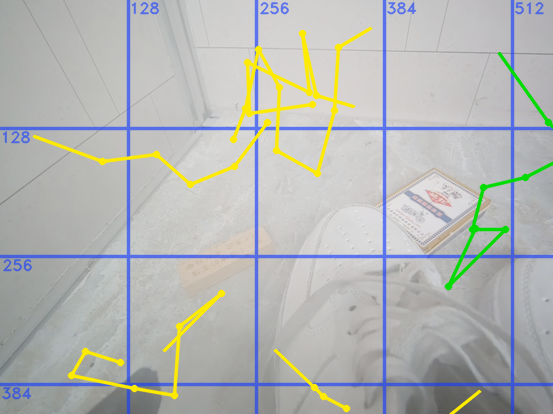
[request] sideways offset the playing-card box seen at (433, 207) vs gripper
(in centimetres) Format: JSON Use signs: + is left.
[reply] {"left_cm": -11.5}
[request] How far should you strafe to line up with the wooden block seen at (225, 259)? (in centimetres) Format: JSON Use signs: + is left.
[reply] {"left_cm": 5.8}
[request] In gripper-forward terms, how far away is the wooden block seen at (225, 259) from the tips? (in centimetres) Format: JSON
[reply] {"value_cm": 12.6}
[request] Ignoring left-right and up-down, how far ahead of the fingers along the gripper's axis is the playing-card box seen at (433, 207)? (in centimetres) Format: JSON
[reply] {"value_cm": 16.5}
